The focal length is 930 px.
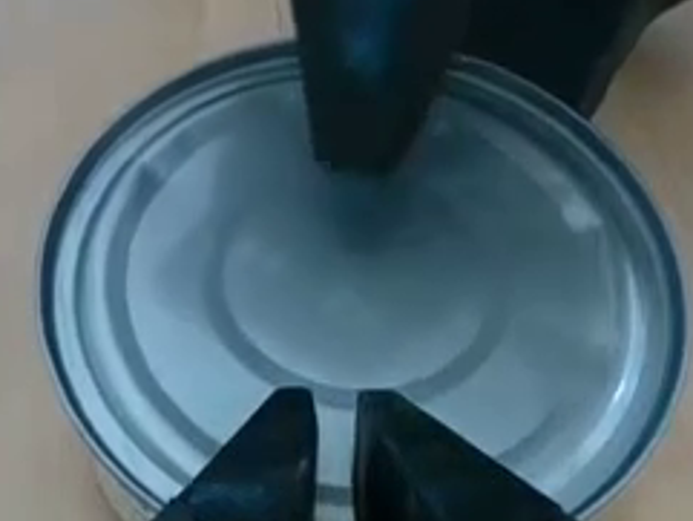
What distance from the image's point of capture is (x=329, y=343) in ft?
0.43

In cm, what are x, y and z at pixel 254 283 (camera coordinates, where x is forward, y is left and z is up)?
(13.2, 1.3, -0.3)

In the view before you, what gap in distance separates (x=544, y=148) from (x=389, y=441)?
0.07 metres

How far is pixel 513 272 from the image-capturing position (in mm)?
137

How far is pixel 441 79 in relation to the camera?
0.444 feet

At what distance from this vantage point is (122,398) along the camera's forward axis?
0.12 m

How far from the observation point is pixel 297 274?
13.3 cm

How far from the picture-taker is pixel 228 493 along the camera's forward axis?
2.97 inches

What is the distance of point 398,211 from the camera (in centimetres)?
13.9

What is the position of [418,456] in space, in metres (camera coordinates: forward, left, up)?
(0.086, -0.006, -0.018)

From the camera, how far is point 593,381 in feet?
0.42

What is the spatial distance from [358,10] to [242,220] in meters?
0.03

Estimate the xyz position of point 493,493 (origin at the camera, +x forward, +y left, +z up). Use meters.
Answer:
(0.079, -0.012, -0.019)

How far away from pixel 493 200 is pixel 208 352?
1.90 inches

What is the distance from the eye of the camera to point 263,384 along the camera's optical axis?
0.13 metres

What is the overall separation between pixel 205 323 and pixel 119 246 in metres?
0.02
